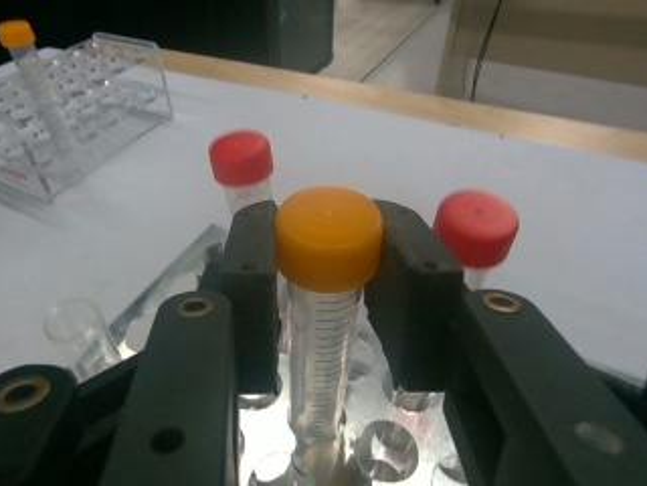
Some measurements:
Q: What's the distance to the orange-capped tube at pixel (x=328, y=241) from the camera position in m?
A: 0.088 m
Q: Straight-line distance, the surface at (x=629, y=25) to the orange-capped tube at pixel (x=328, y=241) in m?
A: 1.539 m
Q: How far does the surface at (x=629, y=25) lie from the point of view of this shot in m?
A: 1.246 m
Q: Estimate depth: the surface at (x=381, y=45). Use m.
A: 2.542 m
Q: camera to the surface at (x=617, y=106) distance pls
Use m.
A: 1.898 m
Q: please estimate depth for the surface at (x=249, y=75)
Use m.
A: 0.562 m
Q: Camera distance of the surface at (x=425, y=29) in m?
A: 2.762 m
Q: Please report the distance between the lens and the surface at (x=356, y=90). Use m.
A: 0.534 m
